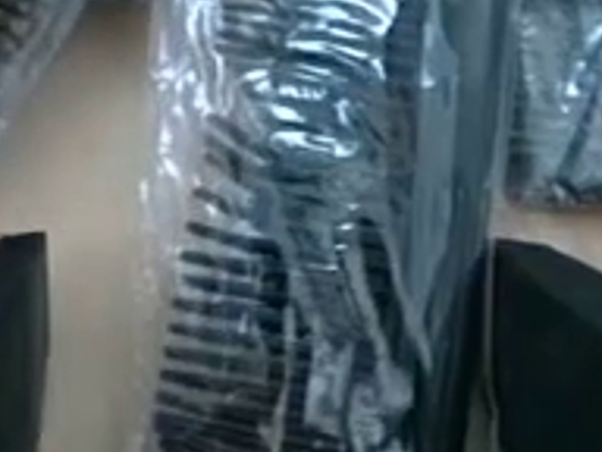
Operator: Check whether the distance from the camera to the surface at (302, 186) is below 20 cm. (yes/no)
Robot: yes
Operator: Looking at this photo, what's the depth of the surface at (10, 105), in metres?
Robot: I'd say 0.110 m.
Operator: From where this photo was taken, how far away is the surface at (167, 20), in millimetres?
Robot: 104 mm from the camera.
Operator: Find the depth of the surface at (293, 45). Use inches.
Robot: Maybe 4.0 in.
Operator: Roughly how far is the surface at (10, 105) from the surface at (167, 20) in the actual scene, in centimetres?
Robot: They're about 2.1 cm apart.
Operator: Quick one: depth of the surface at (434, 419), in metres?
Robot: The camera is 0.098 m from the surface at (434, 419).
